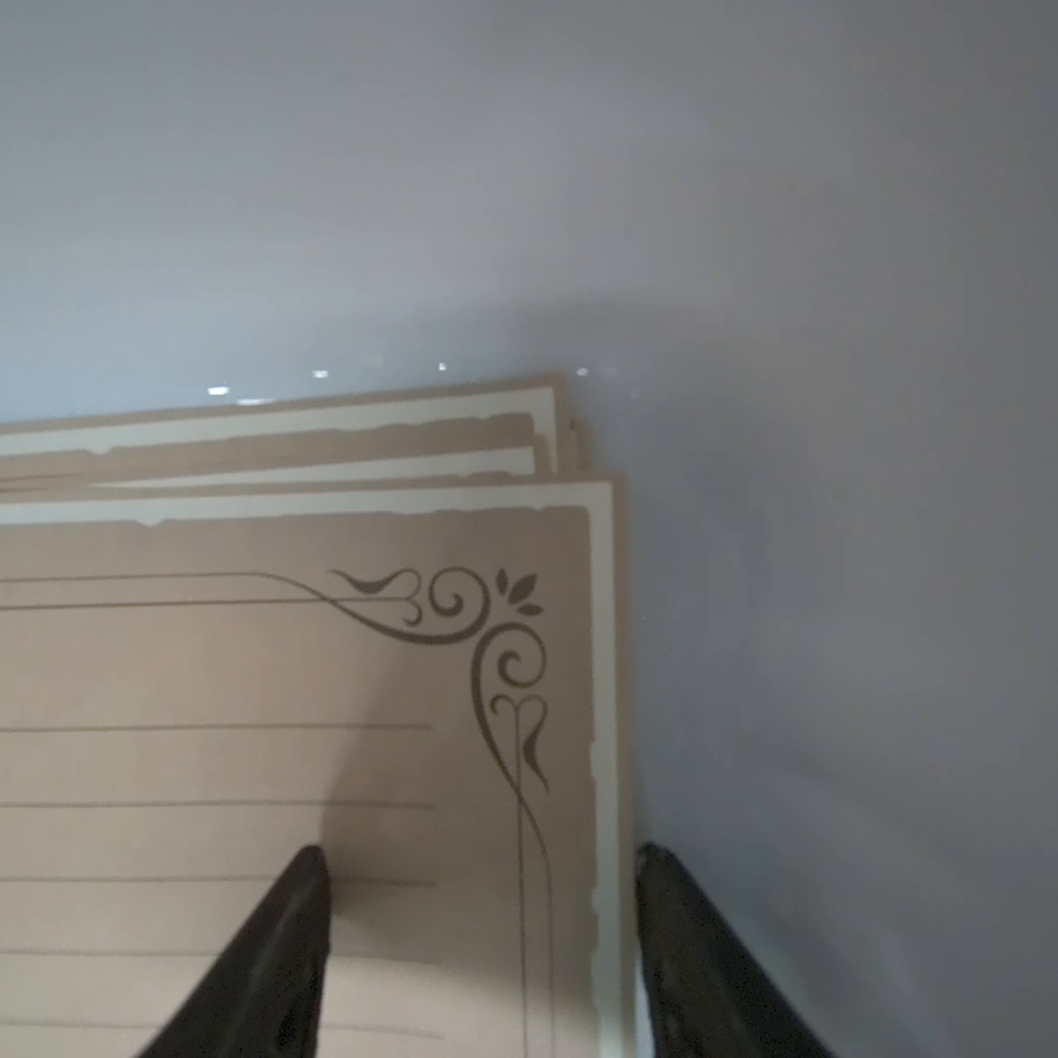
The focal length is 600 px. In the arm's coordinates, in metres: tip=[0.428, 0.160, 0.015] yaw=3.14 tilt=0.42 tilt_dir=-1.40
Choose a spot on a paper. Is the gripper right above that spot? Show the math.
Paper: pixel (13, 733)
Spot straight below the gripper: (483, 871)
Error right in the image ≈ -0.077 m
Error up in the image ≈ 0.019 m
Image right, in the arm's axes = (cos(yaw), sin(yaw)) = (cos(3.14), sin(3.14)) = (-1.000, 0.002)
Image up, in the arm's axes = (-sin(yaw), cos(yaw)) = (-0.002, -1.000)
Move = error right · image right + error up · image up = -0.077 · (-1.000, 0.002) + 0.019 · (-0.002, -1.000) = (0.077, -0.019) m
New position = tip + move = (0.428, 0.160) + (0.077, -0.019) = (0.505, 0.141) m
Distance to move = √(0.077² + (-0.019)²) = 0.079 m
Lined up (within 0.02 m)? 0.079 ≥ 0.02, so no
